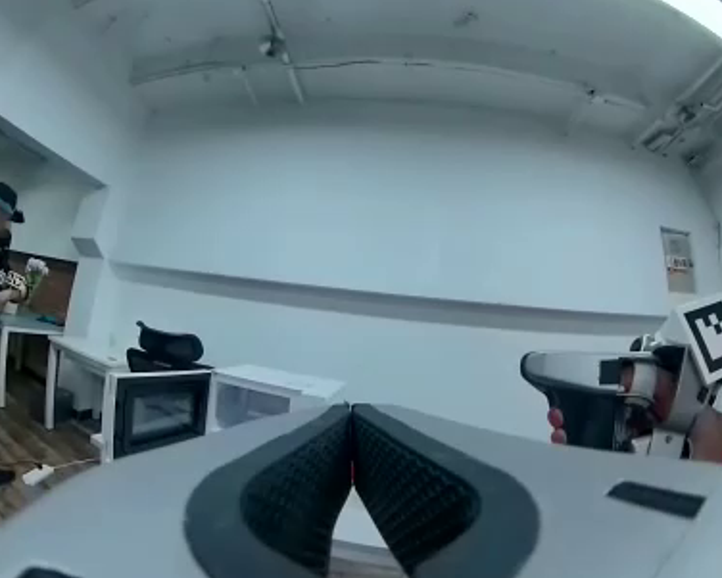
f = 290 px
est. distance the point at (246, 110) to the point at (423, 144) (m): 1.6
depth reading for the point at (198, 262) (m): 2.0
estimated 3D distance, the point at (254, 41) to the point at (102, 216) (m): 2.0
